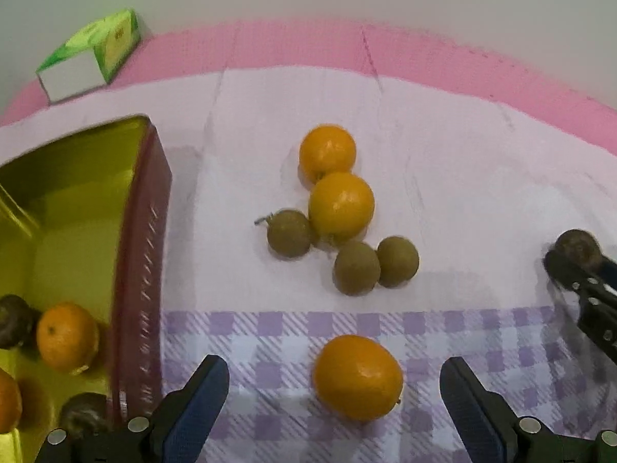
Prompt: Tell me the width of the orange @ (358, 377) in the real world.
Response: ~4 cm

